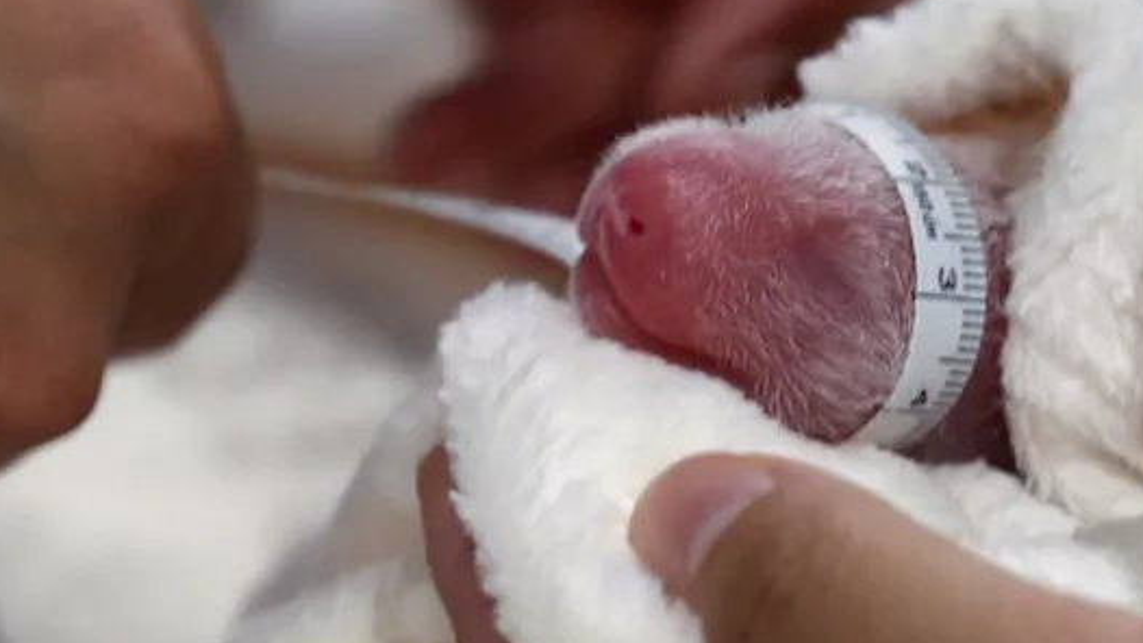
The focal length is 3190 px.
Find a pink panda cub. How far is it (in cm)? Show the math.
Location: (785, 268)
Endpoints: (589, 190), (996, 357)
Apparent span = √((996 − 589)² + (357 − 190)²) = 440 px
Actual span ≈ 5.0 cm
Depth = focal length × actual span / apparent span = 3190 × 5.0 / 440 = 36.2 cm
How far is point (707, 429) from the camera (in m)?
0.35
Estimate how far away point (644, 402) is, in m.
0.35
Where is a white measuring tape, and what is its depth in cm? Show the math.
Location: (928, 231)
Endpoints: (272, 177), (989, 292)
Apparent span = √((989 − 272)² + (292 − 177)²) = 726 px
Actual span ≈ 8.5 cm
Depth = focal length × actual span / apparent span = 3190 × 8.5 / 726 = 37.3 cm
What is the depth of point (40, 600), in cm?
53.5
